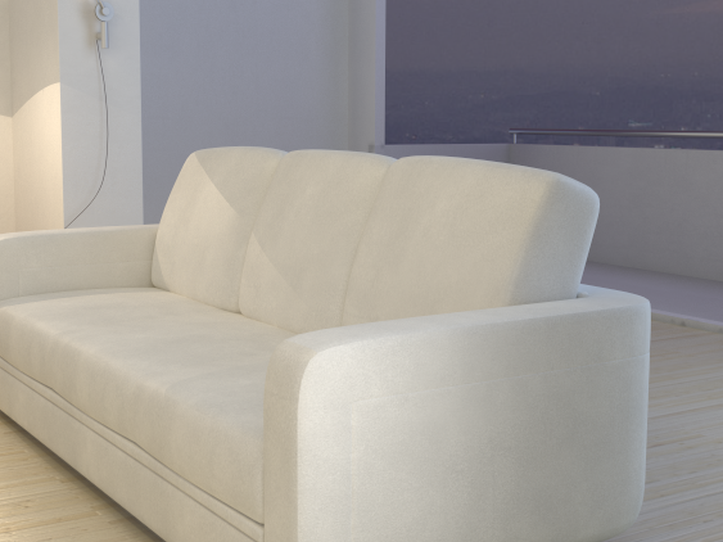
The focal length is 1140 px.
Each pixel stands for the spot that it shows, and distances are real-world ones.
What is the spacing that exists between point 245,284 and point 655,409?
1450 millimetres

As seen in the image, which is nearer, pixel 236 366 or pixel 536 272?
pixel 536 272

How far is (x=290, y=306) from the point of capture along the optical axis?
305 cm

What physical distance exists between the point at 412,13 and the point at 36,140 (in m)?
6.24

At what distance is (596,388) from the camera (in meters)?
2.31

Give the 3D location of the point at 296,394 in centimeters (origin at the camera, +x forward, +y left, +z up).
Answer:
(194, 11, -21)

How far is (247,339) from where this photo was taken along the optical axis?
291 centimetres

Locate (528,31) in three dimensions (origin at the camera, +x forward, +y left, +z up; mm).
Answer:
(10314, -1513, 2171)

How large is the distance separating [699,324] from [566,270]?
3.00 metres

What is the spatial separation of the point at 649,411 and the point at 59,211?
8.27 ft

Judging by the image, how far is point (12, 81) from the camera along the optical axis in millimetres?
5199

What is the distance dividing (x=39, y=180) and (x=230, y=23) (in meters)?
2.47

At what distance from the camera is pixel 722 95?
389 inches

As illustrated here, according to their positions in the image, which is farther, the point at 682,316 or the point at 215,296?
the point at 682,316

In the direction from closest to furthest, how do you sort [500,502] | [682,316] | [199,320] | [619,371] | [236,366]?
1. [500,502]
2. [619,371]
3. [236,366]
4. [199,320]
5. [682,316]

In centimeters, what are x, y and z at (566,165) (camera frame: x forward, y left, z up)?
(750, -135, 70)

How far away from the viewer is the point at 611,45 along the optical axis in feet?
33.2

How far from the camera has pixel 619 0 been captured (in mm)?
10042

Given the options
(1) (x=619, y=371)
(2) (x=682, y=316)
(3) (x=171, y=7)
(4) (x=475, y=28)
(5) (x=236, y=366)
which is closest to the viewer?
(1) (x=619, y=371)

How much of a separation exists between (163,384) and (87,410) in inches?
16.7

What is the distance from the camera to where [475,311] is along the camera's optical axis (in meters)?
2.24

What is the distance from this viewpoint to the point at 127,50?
477 cm

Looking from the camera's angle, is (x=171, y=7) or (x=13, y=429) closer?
(x=13, y=429)
